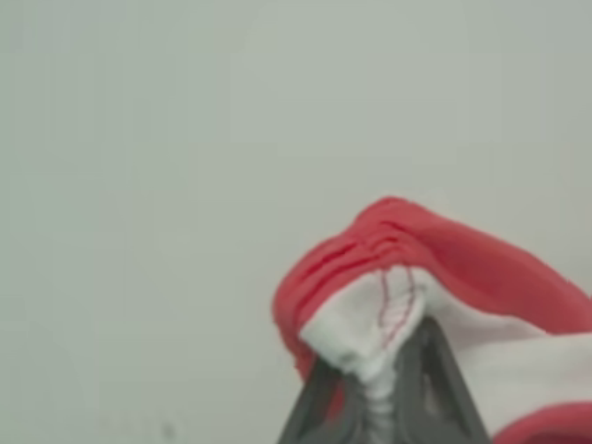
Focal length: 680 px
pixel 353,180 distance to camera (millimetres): 388
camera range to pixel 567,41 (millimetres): 442
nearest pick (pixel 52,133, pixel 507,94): pixel 52,133
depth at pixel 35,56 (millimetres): 328
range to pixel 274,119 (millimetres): 371
